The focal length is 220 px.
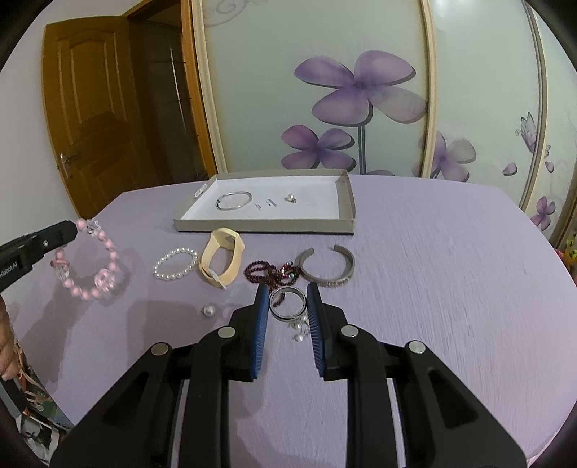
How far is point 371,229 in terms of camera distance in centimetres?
32.0

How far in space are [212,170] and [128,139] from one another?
1066mm

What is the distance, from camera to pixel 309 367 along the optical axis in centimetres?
17.2

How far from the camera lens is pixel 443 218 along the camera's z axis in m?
0.324

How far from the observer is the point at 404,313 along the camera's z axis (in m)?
0.201

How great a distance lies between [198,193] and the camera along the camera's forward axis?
1.393 feet

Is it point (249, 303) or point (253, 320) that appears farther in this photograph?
point (249, 303)

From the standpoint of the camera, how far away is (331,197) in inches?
15.87

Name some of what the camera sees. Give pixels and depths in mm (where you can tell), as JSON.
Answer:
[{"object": "thin silver bangle", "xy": [234, 199]}, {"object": "cream watch strap", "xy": [220, 261], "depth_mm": 295}, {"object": "dark red bead string", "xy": [268, 273]}, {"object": "shallow grey cardboard tray", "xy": [346, 201], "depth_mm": 377}, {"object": "white pearl bracelet", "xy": [175, 264]}, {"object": "wooden door", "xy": [93, 108]}]

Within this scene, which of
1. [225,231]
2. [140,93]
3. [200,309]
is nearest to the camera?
[200,309]

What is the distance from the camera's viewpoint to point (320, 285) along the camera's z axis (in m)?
0.245

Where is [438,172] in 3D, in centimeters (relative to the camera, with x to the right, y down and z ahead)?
(64.8, -26.5, 76.6)

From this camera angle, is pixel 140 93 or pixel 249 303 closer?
pixel 249 303

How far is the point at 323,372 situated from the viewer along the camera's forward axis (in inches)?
2.48

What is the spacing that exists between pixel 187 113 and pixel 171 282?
2.605 m

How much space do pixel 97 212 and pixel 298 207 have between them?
1.414m

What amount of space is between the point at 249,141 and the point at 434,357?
0.858 meters

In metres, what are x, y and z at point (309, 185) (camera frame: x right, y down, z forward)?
(0.045, -0.098, 0.446)
